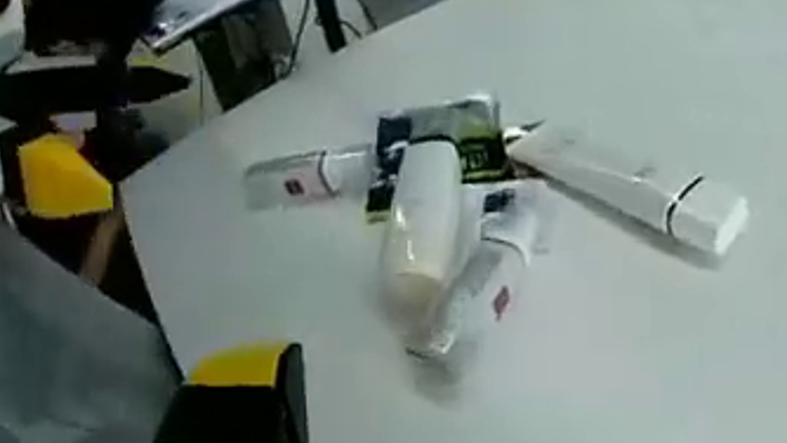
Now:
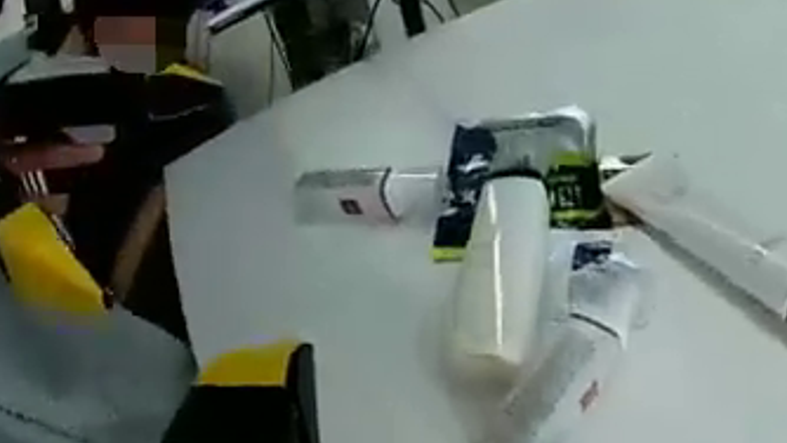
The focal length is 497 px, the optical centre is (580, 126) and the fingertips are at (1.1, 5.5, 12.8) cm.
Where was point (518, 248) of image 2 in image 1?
[435, 192]
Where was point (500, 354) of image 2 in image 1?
[423, 271]
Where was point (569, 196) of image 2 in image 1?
[478, 160]
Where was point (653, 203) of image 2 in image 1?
[548, 155]
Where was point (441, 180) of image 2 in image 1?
[370, 157]
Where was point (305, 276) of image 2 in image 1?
[258, 251]
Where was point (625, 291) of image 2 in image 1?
[527, 221]
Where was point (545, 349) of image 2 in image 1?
[460, 266]
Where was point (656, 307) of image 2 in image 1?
[554, 236]
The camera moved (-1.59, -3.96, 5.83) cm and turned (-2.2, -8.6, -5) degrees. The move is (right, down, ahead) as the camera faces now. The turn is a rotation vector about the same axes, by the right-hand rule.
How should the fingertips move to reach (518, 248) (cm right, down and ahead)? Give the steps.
Same point in image 1: (435, 192)
Lens distortion: small
With the camera's turn undone = (435, 192) rotated by (2.2, 8.6, 5) degrees = (509, 162)
Parallax in y = 162 − 248 = -86 px
Pixels from centre = 162 − 126 = 36 px
Depth = (focal length × move down − pixels from centre × move ahead) ÷ parallax = (497 × (-3.96) − 36 × 5.83) ÷ (-86) = (-1968.12 − 209.88) ÷ (-86) = -2178 ÷ (-86) = 25.3 cm
Right of the camera ≈ -3.2 cm
Down from the camera ≈ 6.4 cm
Offset = (right, down, depth) − fingertips = (-3.2, 6.4, 25.3) − (1.1, 5.5, 12.8) = (-4.3, 0.9, 12.5) cm
Between the fingers? no
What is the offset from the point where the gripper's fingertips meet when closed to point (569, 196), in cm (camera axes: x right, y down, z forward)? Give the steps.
Same point in image 1: (478, 160)
Lens distortion: small
With the camera's turn undone = (478, 160) rotated by (2.2, 8.6, 5) degrees = (552, 135)
Parallax in y = 135 − 196 = -61 px
Pixels from centre = 135 − 126 = 9 px
Depth = (focal length × move down − pixels from centre × move ahead) ÷ parallax = (497 × (-3.96) − 9 × 5.83) ÷ (-61) = (-1968.12 − 52.47) ÷ (-61) = -2020.59 ÷ (-61) = 33.1 cm
Right of the camera = (x − centre x) × depth ÷ focal length = (569 − 580) × 33.1 ÷ 497 = -0.7 cm
Down from the camera = (y − centre y) × depth ÷ focal length = (196 − 126) × 33.1 ÷ 497 = 4.7 cm
Offset = (right, down, depth) − fingertips = (-0.7, 4.7, 33.1) − (1.1, 5.5, 12.8) = (-1.8, -0.8, 20.3) cm
Between the fingers? no
